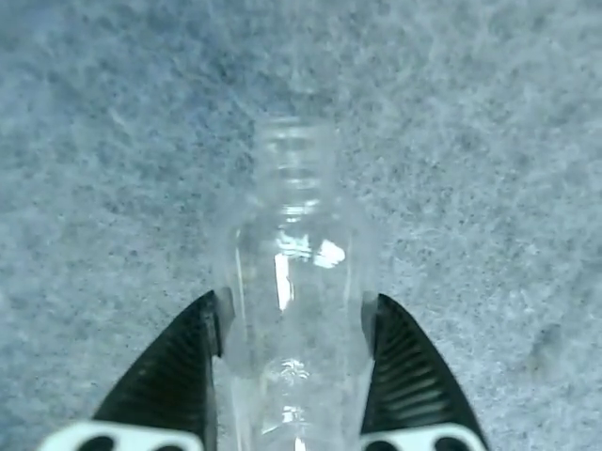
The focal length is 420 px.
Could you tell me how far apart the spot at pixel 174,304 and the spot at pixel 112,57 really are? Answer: I get 83 millimeters.
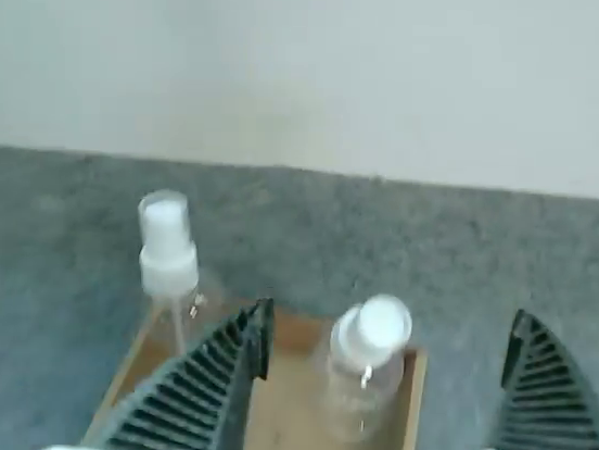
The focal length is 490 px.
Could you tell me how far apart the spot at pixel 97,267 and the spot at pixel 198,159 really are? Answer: I get 113 millimeters.
